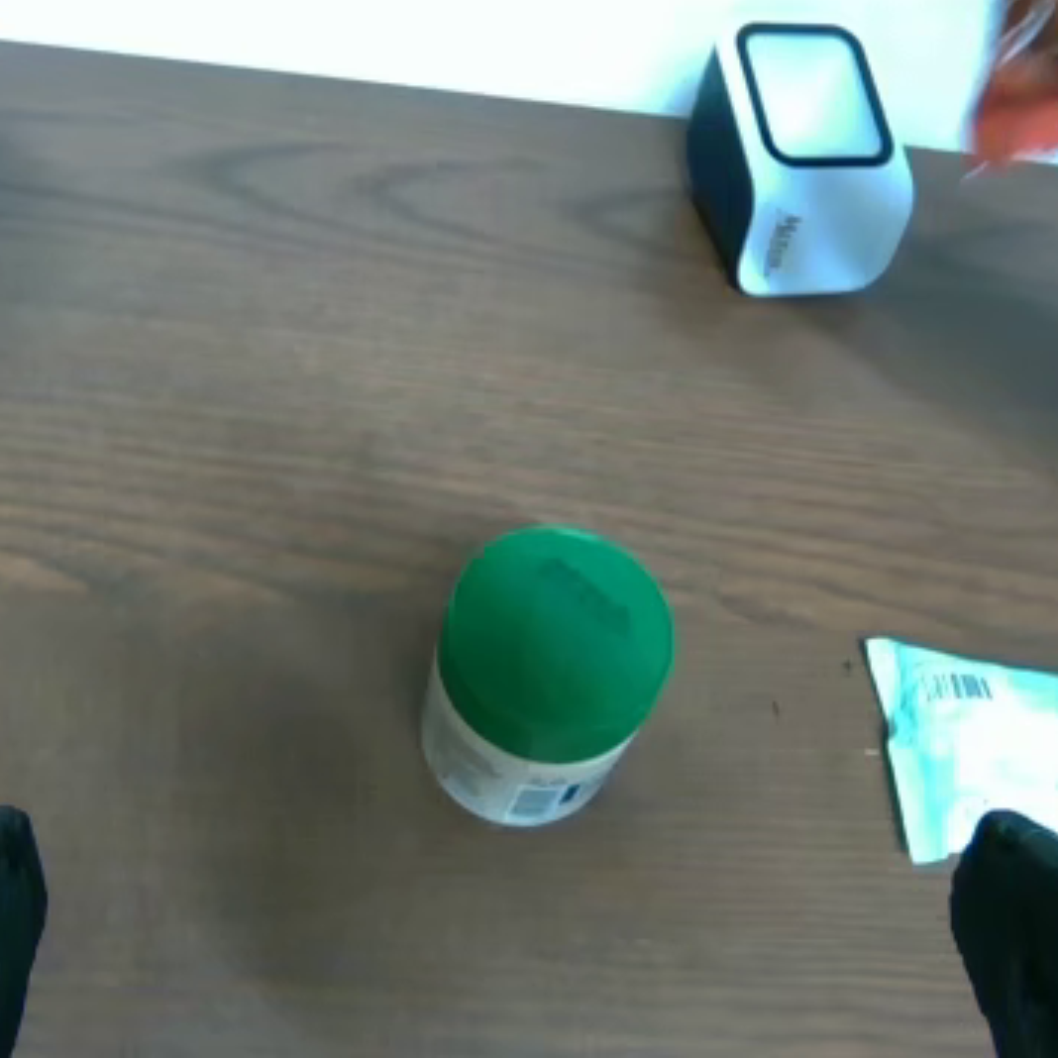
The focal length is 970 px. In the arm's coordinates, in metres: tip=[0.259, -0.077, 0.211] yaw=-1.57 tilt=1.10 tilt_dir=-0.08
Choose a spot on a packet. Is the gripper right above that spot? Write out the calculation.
Packet: at (1056, 747)
Where the gripper would land: below the image
Error right in the image: about 0.230 m
Error up in the image: about 0.108 m
Image right, in the arm's axes = (cos(yaw), sin(yaw)) = (cos(-1.57), sin(-1.57)) = (0.001, -1.000)
Image up, in the arm's axes = (-sin(yaw), cos(yaw)) = (1.000, 0.001)
Move = error right * image right + error up * image up = 0.230 * (0.001, -1.000) + 0.108 * (1.000, 0.001) = (0.108, -0.230) m
Target = tip + move = (0.259, -0.077) + (0.108, -0.230) = (0.367, -0.307) m
Distance to move = sqrt(0.108^2 + (-0.230)^2) = 0.254 m
Lined up (within 0.02 m)? 0.254 >= 0.02, so no
